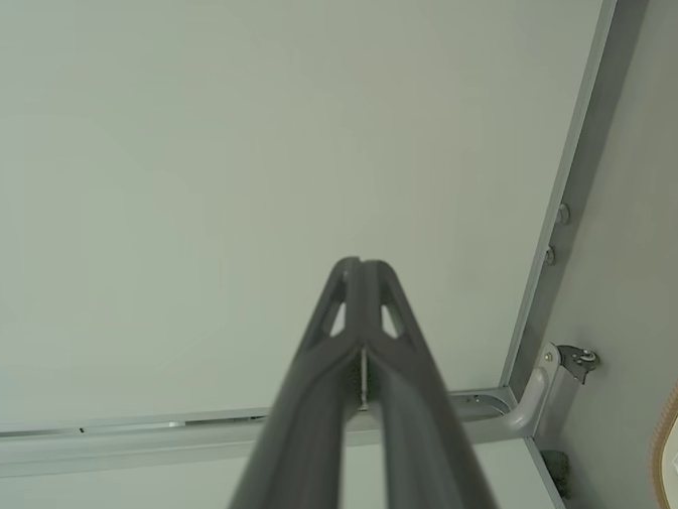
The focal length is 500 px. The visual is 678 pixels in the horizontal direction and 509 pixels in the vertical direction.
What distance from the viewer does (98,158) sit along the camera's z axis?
676 mm

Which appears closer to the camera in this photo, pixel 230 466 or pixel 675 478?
pixel 675 478

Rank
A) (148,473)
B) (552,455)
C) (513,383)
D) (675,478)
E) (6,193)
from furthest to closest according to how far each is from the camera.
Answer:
(513,383), (552,455), (148,473), (6,193), (675,478)

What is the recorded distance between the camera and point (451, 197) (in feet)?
2.582

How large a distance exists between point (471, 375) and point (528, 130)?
531 mm

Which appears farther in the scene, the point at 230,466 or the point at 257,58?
the point at 230,466

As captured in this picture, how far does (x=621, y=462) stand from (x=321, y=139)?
68.8 cm

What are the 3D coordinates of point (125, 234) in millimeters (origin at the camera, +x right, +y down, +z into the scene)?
(-319, -30, 746)

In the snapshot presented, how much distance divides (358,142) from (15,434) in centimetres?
85.5

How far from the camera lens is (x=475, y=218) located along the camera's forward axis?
81.5 cm

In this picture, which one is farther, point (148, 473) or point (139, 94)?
point (148, 473)

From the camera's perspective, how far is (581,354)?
83.1 centimetres

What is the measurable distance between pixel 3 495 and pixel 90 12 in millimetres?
766

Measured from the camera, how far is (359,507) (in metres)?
0.815

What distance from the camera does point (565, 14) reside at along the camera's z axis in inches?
25.31

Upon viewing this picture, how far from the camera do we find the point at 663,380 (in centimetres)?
68.1

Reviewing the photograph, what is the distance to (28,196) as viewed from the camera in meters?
0.693

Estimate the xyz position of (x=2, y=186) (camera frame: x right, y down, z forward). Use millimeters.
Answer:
(-464, -93, 680)

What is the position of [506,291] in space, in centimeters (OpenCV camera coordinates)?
(30.8, 6.9, 91.2)

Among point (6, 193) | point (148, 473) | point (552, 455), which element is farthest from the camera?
point (552, 455)

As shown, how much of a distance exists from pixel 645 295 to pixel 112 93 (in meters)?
0.783

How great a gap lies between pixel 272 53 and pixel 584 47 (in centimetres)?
43.1

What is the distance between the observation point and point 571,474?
93.8 centimetres
